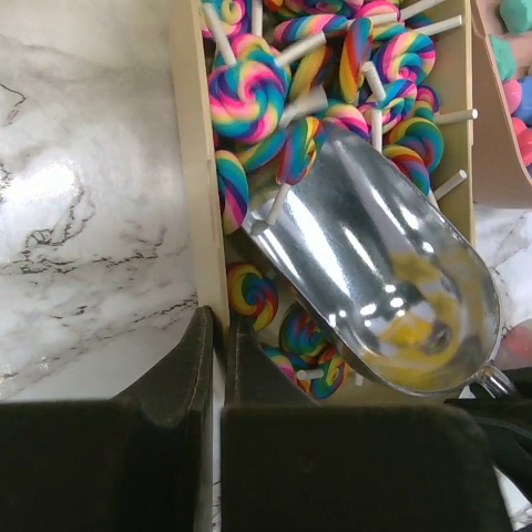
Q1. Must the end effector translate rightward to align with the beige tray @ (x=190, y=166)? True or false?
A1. false

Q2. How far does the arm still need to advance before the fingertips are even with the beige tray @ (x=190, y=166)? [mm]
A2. 37

